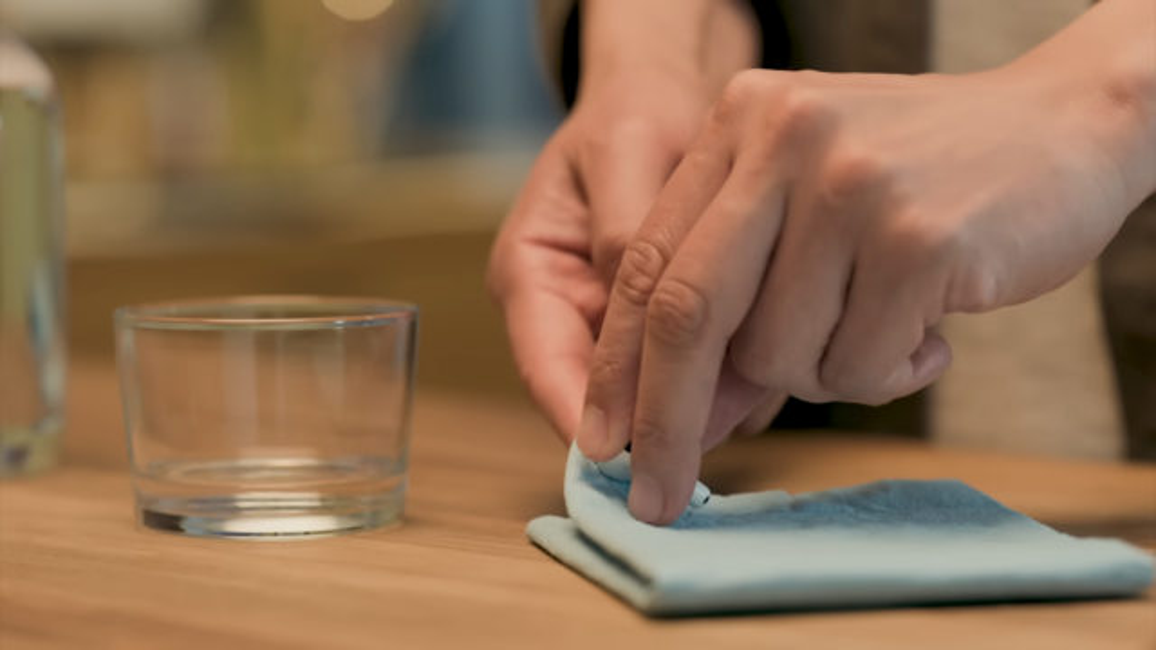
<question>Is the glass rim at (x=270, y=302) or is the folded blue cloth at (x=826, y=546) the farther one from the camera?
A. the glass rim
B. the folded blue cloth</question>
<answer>A. the glass rim</answer>
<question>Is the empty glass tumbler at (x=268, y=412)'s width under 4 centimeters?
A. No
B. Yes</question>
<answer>A. No</answer>
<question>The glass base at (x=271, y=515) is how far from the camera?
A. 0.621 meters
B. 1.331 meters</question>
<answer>A. 0.621 meters</answer>
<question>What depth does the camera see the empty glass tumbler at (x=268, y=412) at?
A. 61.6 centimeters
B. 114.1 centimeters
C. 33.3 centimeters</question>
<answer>A. 61.6 centimeters</answer>
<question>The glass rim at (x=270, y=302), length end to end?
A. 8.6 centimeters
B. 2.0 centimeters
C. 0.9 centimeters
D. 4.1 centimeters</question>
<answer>A. 8.6 centimeters</answer>
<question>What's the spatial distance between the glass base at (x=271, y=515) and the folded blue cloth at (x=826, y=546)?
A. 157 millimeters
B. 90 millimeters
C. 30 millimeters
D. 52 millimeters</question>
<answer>A. 157 millimeters</answer>
